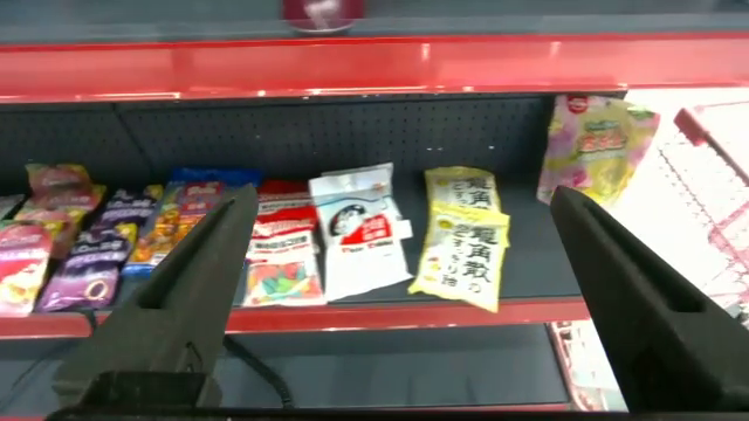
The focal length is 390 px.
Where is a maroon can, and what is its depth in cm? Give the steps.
Position in the image: (334, 19)
Edge pixels: (283, 17), (362, 17)
Size in pixels = 362 - 283 = 79 px
Physical size ~ 5.9 cm
Depth = focal length * physical size / size in pixels = 390 * 5.9 / 79 = 29.1 cm
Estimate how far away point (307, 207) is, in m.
0.66
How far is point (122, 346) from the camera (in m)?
0.07
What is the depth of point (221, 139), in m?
0.70
